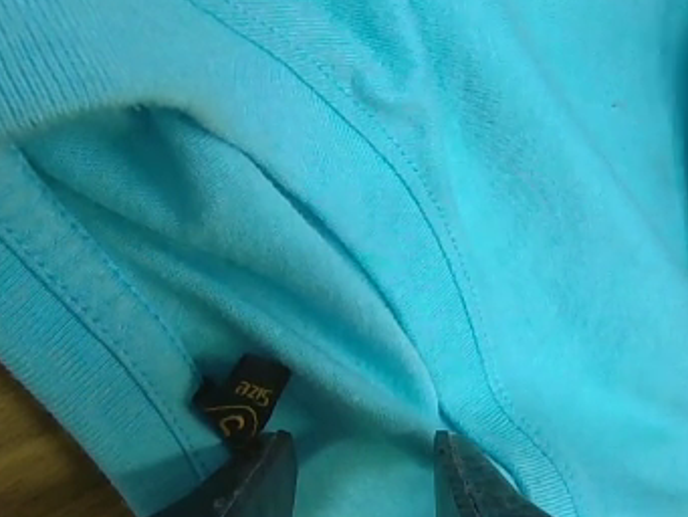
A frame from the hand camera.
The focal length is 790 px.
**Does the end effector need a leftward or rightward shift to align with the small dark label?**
left

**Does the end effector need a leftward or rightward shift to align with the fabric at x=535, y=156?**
right

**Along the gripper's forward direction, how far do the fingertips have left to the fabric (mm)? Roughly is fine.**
55

